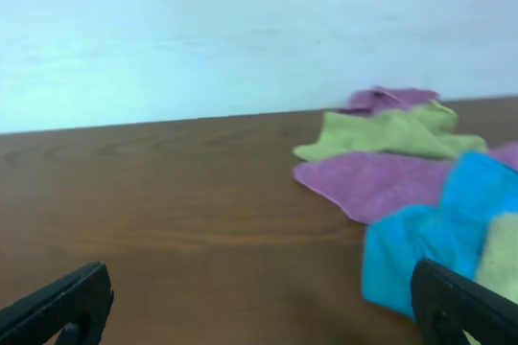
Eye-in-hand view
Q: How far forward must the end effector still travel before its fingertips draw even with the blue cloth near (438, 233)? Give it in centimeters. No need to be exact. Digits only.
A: 14
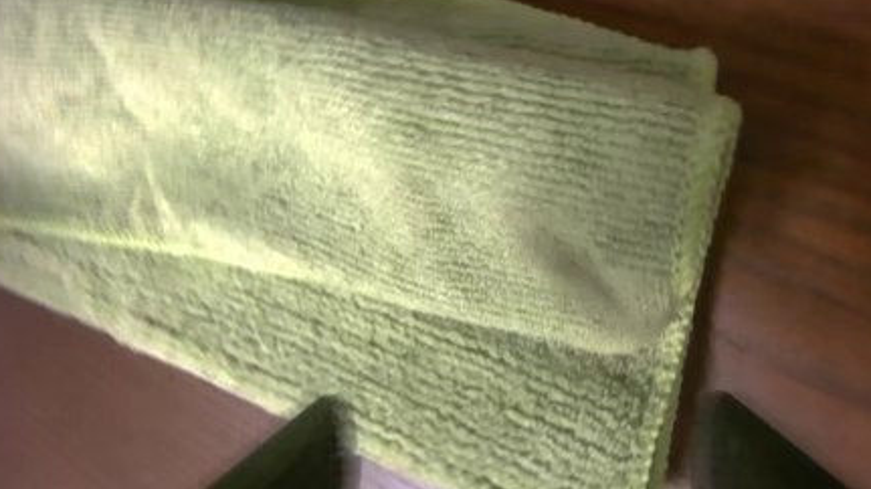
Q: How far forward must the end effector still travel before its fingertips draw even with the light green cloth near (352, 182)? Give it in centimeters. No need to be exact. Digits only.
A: 6
